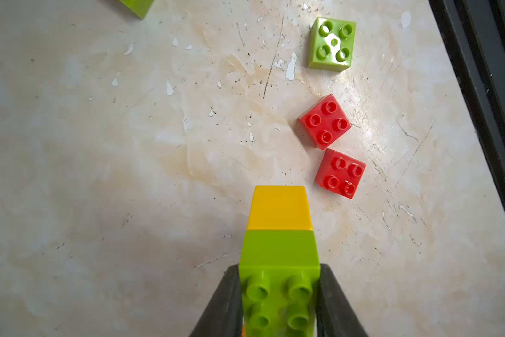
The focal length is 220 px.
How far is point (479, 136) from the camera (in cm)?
21.4
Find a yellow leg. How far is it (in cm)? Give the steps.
Location: (280, 207)
Opposite edges: (250, 208), (309, 208)
Apparent size = 309 - 250 = 59 px
Physical size ≈ 3.1 cm
Depth = focal length × physical size / apparent size = 220 × 3.1 / 59 = 11.6 cm
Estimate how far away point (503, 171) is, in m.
0.219
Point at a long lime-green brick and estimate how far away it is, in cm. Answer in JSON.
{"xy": [280, 249], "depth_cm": 8.8}
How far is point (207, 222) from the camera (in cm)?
19.8
